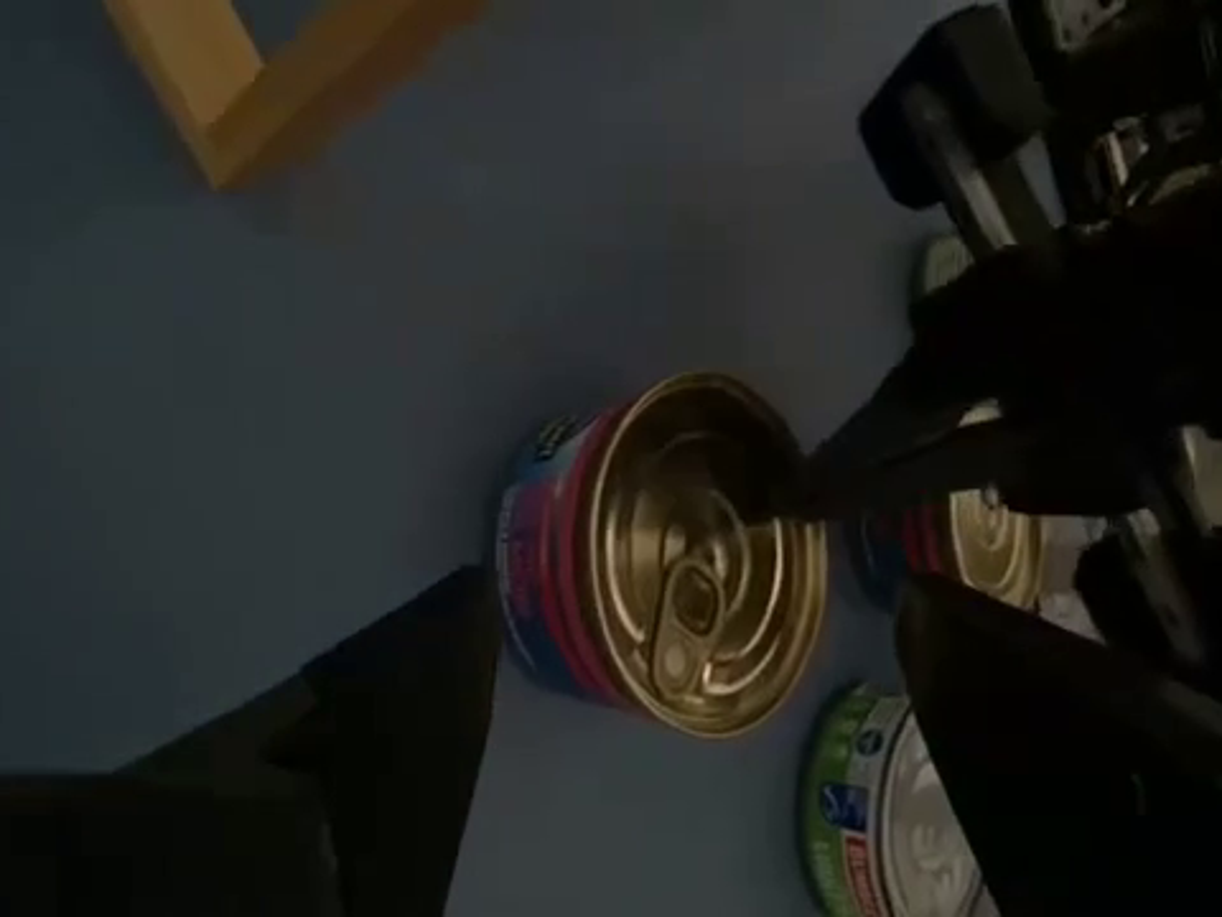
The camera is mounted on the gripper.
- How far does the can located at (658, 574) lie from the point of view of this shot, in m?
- 0.195 metres.
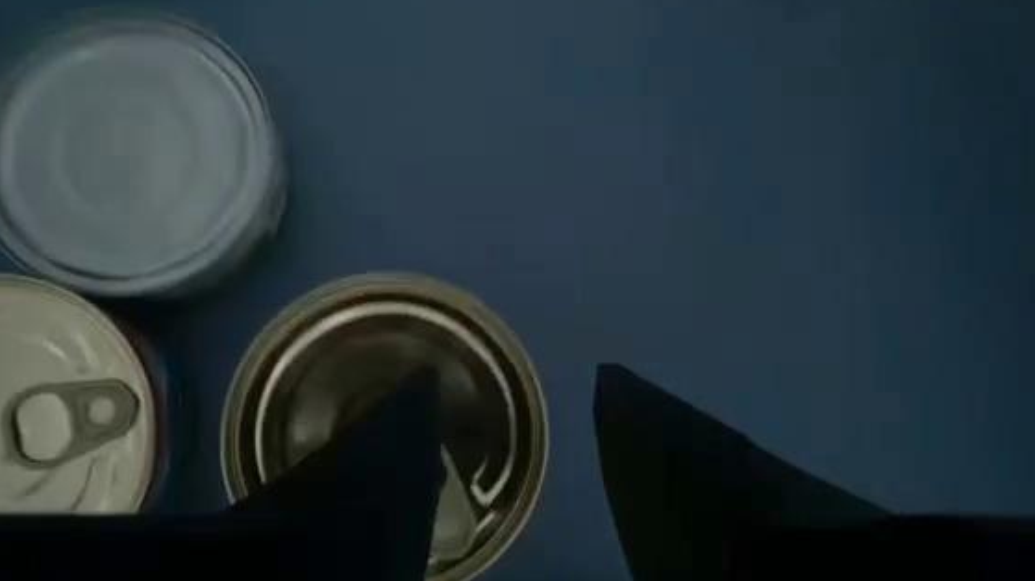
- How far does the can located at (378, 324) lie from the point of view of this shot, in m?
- 0.161 metres.
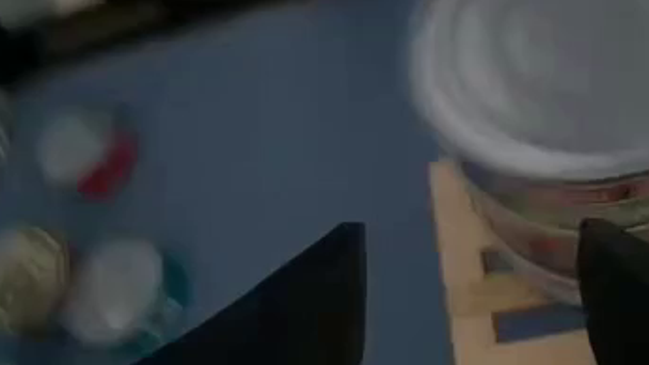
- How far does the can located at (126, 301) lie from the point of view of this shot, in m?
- 0.435 metres.
